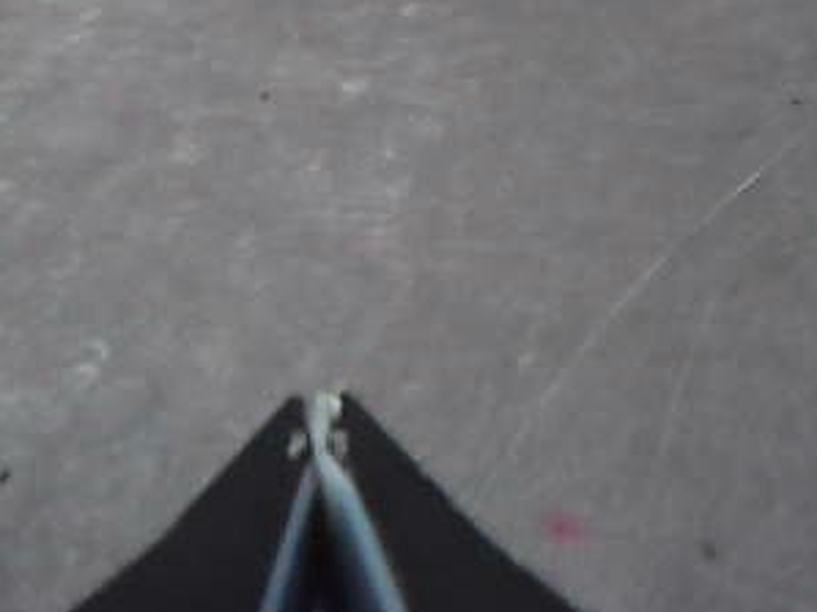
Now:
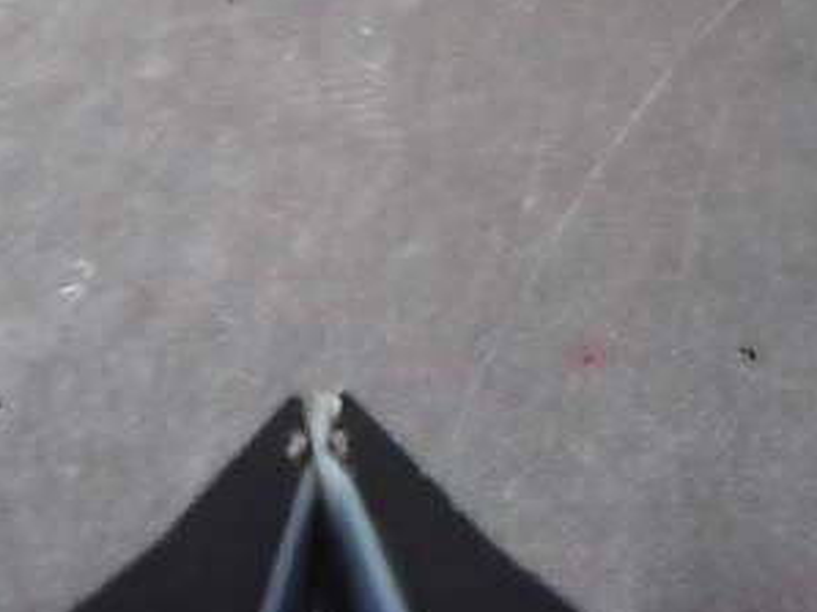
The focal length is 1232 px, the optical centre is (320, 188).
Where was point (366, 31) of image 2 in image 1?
[389, 155]
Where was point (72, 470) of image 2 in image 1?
[73, 554]
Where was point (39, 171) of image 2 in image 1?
[65, 240]
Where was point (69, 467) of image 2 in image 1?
[70, 551]
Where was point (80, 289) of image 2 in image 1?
[94, 370]
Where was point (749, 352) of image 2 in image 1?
[709, 550]
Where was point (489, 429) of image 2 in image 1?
hidden
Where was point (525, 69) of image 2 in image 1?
[534, 225]
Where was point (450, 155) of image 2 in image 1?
[456, 298]
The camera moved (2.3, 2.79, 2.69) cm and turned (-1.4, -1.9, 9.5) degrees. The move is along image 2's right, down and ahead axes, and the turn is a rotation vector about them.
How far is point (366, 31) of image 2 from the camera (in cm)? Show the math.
Match in image 1: (389, 155)
Lens distortion: small
Without the rotation = (389, 155) rotated by (1.4, 1.9, -9.5) degrees = (421, 111)
Parallax in y = 111 - 31 = 80 px
Pixels from centre = 111 - 188 = -77 px
Depth = (focal length * move down - pixels from centre * move ahead) / parallax = (1232 * 2.79 - (-77) * 2.69) / 80 = (3437.28 - (-207.13)) / 80 = 3644.41 / 80 = 45.6 cm
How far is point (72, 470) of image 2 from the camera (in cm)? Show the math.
Match in image 1: (73, 554)
Lens distortion: small
Without the rotation = (73, 554) rotated by (1.4, 1.9, -9.5) degrees = (177, 552)
Parallax in x = 177 - 72 = 105 px
Pixels from centre = 177 - 320 = -143 px
Depth = (focal length * move right - pixels from centre * move ahead) / parallax = (1232 * 2.3 - (-143) * 2.69) / 105 = (2833.6 - (-384.67)) / 105 = 3218.27 / 105 = 30.7 cm
